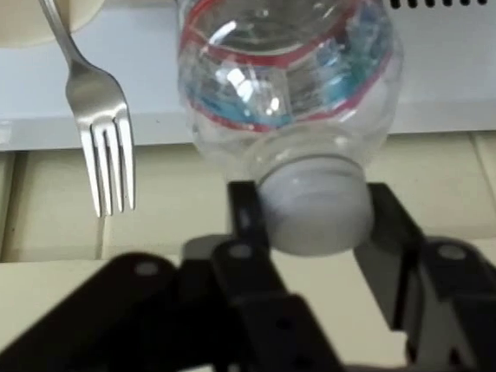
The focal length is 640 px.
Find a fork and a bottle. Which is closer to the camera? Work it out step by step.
Fork: pixel (94, 94), depth ≈ 26.4 cm
Bottle: pixel (287, 40), depth ≈ 16.9 cm
Comparison: 16.9 < 26.4
Closer to the camera: bottle
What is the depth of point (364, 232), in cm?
15.7
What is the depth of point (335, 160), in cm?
16.0
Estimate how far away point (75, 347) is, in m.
0.098
